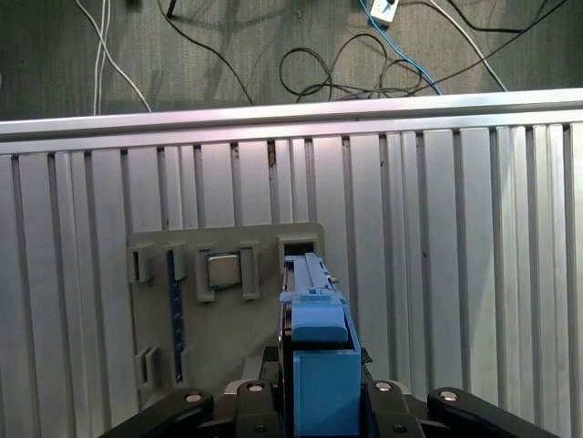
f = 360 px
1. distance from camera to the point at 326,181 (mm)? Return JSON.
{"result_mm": 390}
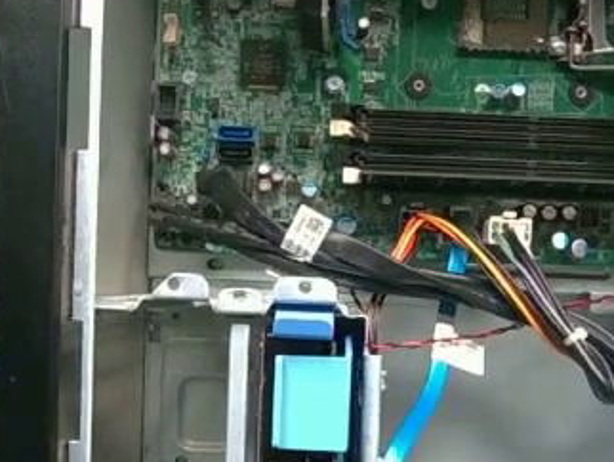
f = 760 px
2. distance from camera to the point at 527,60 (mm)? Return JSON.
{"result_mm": 352}
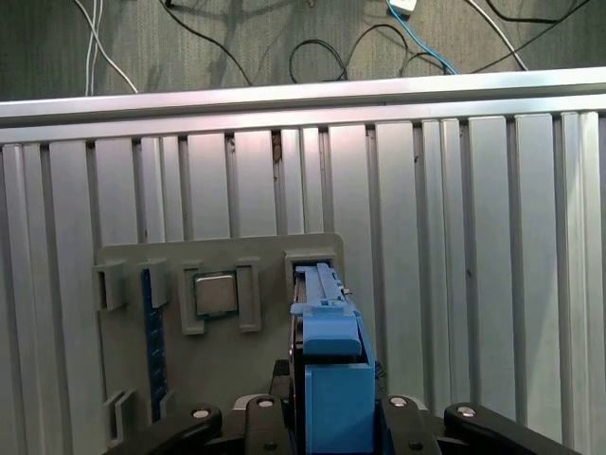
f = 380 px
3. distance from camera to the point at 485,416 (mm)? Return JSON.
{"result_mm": 106}
